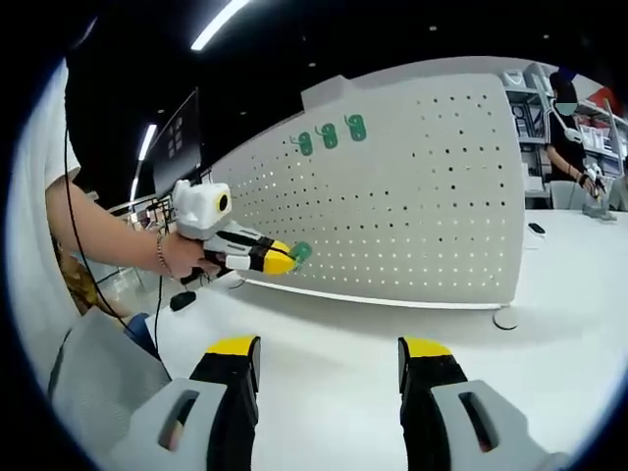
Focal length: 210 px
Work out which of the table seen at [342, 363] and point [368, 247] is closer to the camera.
table seen at [342, 363]
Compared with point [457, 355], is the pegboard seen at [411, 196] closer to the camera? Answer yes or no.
no
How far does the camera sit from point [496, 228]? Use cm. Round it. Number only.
23
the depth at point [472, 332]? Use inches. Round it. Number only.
9
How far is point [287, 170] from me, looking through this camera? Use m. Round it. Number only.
0.39
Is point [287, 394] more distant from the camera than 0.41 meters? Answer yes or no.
no
